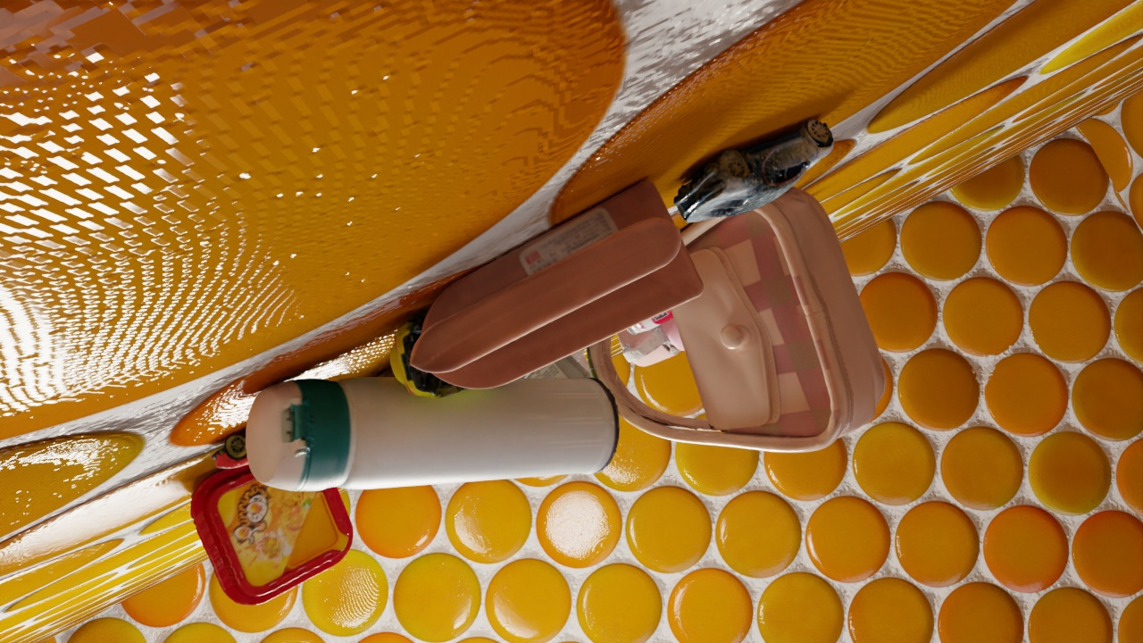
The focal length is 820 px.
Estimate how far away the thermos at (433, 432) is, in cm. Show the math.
Edges: (247, 437), (619, 423)
True size across the view ≈ 22.8 cm
Size in the image = √((619 - 247)² + (437 - 423)²) = 372 px
Depth = focal length · true size / size in the image = 820 · 22.8 / 372 = 50.3 cm
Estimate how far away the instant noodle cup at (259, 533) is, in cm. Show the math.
Edges: (197, 531), (353, 531)
True size across the view ≈ 13.9 cm
Size in the image = 353 - 197 = 156 px
Depth = focal length · true size / size in the image = 820 · 13.9 / 156 = 73.1 cm
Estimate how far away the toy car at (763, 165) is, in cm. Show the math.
Edges: (674, 204), (833, 144)
True size across the view ≈ 9.6 cm
Size in the image = √((833 - 674)² + (204 - 144)²) = 170 px
Depth = focal length · true size / size in the image = 820 · 9.6 / 170 = 46.3 cm
